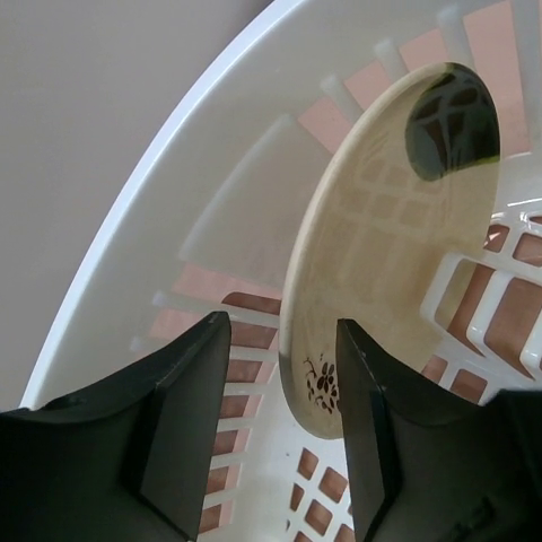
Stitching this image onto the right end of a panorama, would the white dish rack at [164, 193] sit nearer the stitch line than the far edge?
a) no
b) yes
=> b)
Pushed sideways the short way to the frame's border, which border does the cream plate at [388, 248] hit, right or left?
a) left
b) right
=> b)
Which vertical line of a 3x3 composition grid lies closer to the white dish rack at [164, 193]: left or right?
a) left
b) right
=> a)
